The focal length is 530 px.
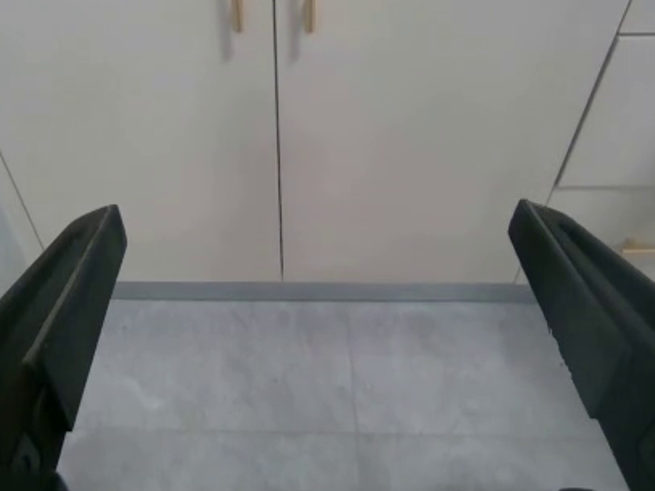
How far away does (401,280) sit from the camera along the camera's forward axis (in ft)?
2.975

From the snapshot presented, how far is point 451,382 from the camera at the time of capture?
89.1 cm

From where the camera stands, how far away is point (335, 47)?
1.986 feet

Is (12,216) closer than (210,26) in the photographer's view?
No

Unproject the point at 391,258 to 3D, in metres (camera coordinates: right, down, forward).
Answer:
(0.102, 0.020, 0.866)

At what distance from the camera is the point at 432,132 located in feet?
2.286

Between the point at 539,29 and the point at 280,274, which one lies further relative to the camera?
the point at 280,274

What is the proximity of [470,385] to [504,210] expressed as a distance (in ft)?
0.983

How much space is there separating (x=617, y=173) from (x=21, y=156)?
835 millimetres

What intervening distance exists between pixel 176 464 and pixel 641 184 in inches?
31.15

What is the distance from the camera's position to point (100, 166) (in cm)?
69.7

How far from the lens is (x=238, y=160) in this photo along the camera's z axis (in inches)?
27.79

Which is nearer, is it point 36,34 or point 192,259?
point 36,34

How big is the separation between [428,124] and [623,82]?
0.780 feet

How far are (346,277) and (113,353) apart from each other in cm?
42.8

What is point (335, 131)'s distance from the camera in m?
0.686

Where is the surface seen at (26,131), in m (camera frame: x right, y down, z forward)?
(-0.400, -0.152, 0.648)

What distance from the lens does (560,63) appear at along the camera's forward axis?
64.0 cm

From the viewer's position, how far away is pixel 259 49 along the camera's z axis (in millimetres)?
599

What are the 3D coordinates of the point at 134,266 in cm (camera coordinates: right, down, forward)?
(-32.7, 3.5, 84.4)

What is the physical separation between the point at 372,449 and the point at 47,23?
28.43 inches
